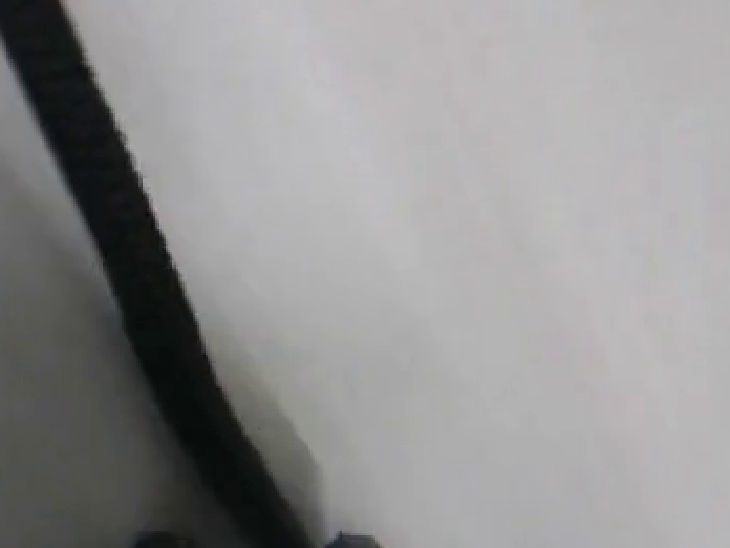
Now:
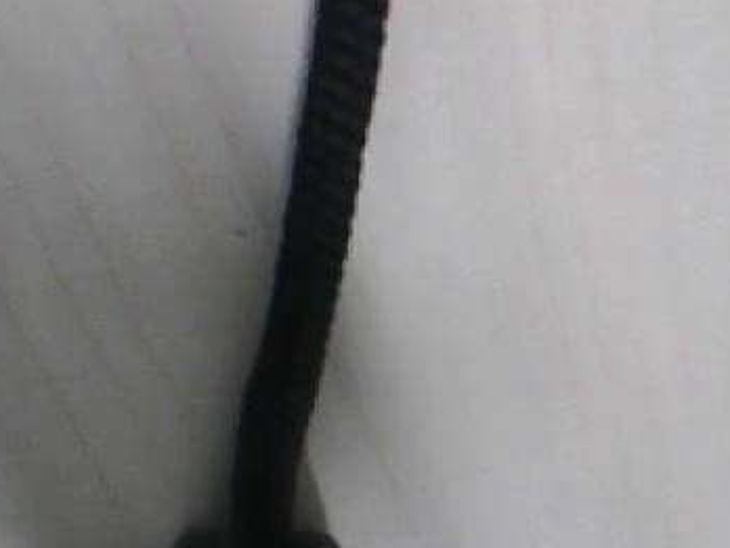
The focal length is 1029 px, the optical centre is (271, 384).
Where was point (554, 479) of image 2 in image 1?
[474, 341]
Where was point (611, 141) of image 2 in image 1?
[458, 17]
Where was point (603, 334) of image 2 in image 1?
[488, 197]
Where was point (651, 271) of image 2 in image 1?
[518, 131]
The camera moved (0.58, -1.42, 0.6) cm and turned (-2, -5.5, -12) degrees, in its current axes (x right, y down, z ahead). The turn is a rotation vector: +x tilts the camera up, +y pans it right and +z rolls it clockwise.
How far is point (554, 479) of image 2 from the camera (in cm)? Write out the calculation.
Same point in image 1: (474, 341)
Lens distortion: small
Corrected for the turn = (474, 341) rotated by (2, 5.5, 12) degrees = (587, 358)
Shift in y = 358 - 479 = -121 px
Pixels from centre = 358 - 384 = -26 px
Depth = (focal length · move down - pixels from centre · move ahead) / shift = (1029 · (-1.42) - (-26) · 0.6) / (-121) = (-1461.18 - (-15.6)) / (-121) = -1445.58 / (-121) = 11.9 cm
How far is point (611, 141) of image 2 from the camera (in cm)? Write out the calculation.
Same point in image 1: (458, 17)
Lens distortion: small
Corrected for the turn = (458, 17) rotated by (2, 5.5, 12) degrees = (644, 26)
Shift in y = 26 - 141 = -115 px
Pixels from centre = 26 - 384 = -358 px
Depth = (focal length · move down - pixels from centre · move ahead) / shift = (1029 · (-1.42) - (-358) · 0.6) / (-115) = (-1461.18 - (-214.8)) / (-115) = -1246.38 / (-115) = 10.8 cm
